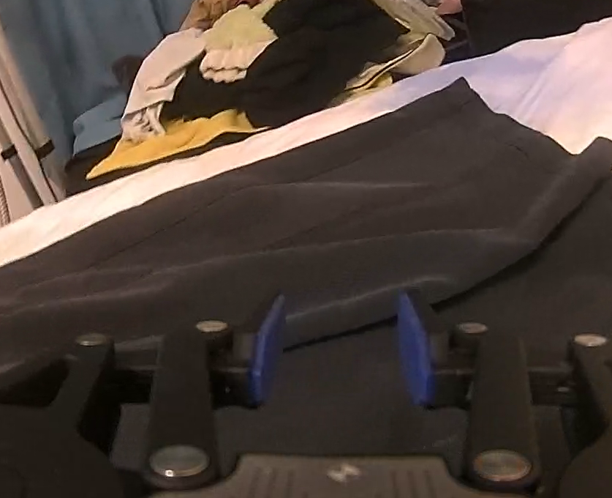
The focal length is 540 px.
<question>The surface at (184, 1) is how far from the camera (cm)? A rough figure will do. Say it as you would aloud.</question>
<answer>One hundred thirty-three centimetres.</answer>
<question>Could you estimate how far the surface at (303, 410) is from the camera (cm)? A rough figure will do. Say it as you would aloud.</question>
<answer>Twenty-seven centimetres.</answer>
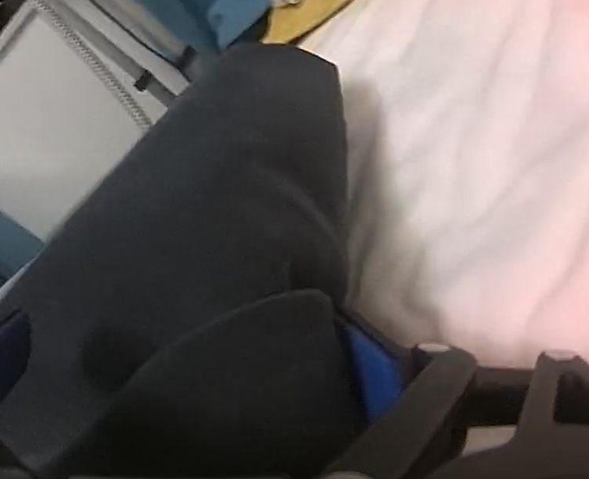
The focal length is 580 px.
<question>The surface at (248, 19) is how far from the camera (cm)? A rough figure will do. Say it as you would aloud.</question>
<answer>One hundred three centimetres.</answer>
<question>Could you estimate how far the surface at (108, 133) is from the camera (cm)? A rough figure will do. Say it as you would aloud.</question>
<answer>One hundred fifty-five centimetres.</answer>
